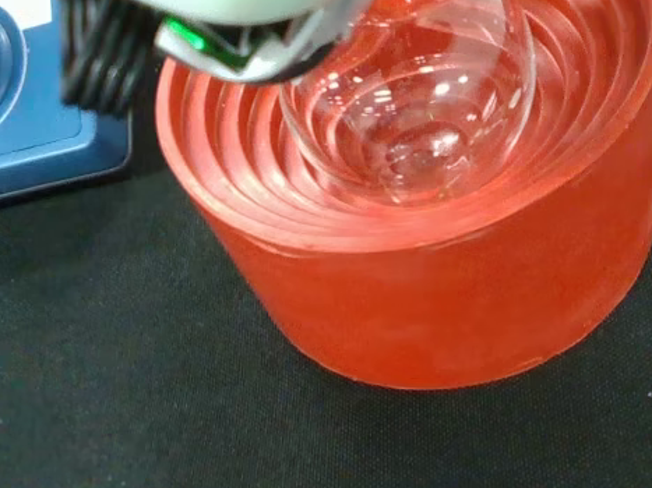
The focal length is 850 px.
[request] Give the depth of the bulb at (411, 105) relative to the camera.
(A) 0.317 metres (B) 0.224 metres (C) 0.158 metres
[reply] (C) 0.158 metres
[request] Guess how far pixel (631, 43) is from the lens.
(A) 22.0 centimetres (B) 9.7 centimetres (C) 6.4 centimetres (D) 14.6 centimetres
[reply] (D) 14.6 centimetres
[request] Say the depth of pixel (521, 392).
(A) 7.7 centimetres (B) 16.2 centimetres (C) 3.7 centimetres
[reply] (B) 16.2 centimetres
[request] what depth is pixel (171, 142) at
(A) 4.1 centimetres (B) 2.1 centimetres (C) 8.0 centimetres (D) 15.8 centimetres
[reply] (D) 15.8 centimetres
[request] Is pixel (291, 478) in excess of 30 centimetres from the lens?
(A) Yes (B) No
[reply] (B) No
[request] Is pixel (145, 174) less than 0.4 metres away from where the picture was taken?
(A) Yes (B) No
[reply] (A) Yes
